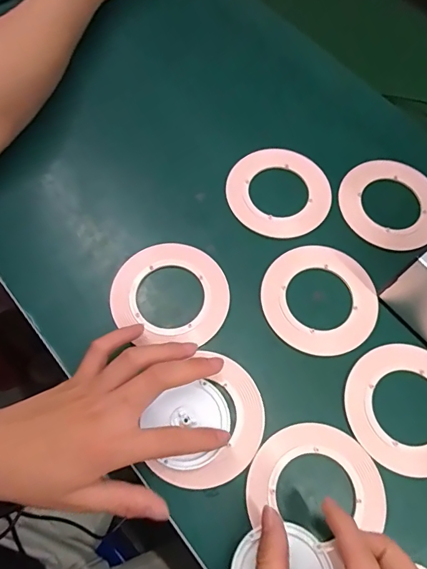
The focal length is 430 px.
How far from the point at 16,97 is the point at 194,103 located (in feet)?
0.663

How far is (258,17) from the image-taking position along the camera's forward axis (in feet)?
1.706

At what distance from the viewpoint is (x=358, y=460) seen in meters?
0.333

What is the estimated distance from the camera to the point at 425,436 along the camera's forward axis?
343 mm

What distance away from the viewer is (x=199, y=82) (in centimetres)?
52.5

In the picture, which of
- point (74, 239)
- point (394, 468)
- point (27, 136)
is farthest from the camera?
point (27, 136)

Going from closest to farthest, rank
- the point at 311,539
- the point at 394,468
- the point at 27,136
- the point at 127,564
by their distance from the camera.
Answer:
the point at 311,539, the point at 394,468, the point at 27,136, the point at 127,564

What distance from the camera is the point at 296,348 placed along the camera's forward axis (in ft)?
1.211

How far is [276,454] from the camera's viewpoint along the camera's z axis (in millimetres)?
335

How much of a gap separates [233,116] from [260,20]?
11.4 cm

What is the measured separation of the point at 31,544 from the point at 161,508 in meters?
0.231

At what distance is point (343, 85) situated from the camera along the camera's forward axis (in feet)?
1.688

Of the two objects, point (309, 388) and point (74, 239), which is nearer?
point (309, 388)

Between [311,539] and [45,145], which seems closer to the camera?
[311,539]

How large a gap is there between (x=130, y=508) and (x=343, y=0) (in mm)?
675

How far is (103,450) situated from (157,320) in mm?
122

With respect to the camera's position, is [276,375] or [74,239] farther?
[74,239]

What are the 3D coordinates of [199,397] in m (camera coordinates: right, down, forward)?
(-0.011, 0.090, 0.345)

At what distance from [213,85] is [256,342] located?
334 millimetres

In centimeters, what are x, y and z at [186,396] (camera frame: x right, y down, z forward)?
(-2.1, 9.0, 34.7)

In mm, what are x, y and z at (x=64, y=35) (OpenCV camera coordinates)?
(-159, -266, 463)

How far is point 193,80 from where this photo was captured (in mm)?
524

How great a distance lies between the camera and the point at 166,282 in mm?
392
